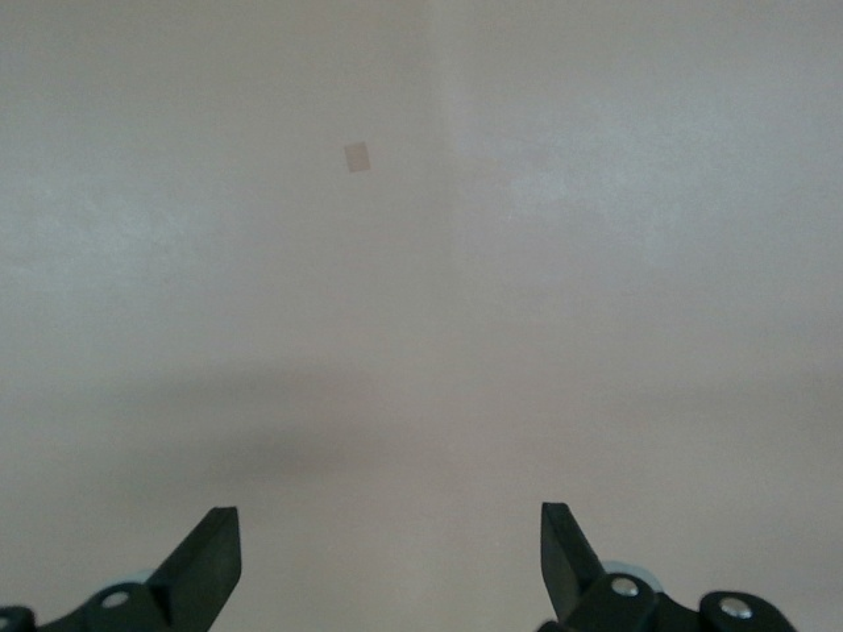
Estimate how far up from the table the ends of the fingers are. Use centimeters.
41.7 cm
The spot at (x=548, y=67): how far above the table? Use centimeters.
0.0 cm
